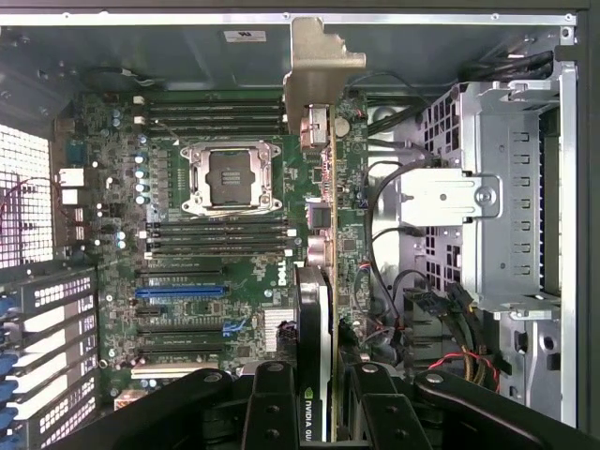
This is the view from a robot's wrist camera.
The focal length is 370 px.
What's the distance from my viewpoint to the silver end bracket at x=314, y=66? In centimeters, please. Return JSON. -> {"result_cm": 12.4}
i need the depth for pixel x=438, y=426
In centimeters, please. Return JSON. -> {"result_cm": 9.5}
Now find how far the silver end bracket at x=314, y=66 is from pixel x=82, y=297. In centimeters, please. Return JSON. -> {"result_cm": 33.8}
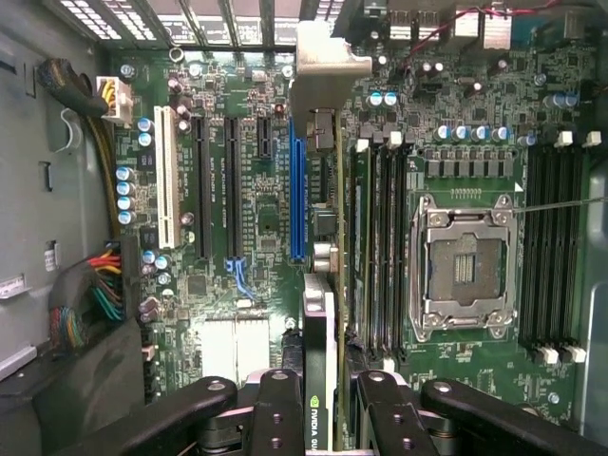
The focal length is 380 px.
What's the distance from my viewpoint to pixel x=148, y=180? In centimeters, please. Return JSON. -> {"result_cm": 23.8}
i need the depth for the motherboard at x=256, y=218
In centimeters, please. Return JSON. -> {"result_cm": 24.7}
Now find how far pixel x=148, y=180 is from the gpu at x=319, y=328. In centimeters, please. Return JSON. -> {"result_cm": 16.3}
